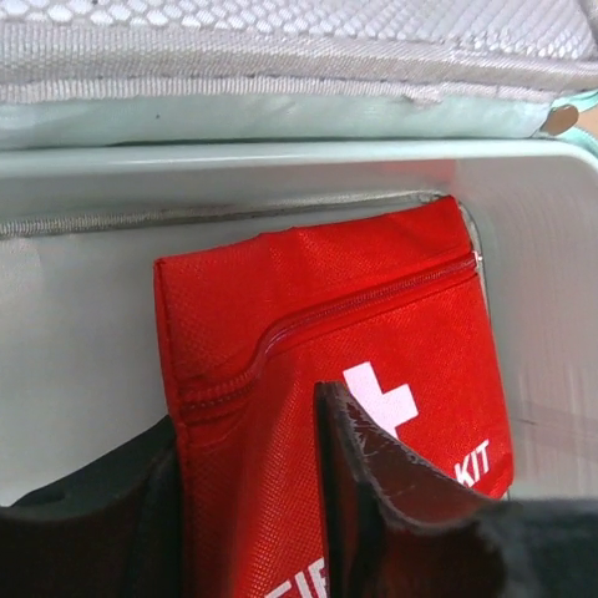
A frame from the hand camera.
From the fingertips, the distance to the red first-aid pouch located at (295, 308) comes to 3.3 centimetres.
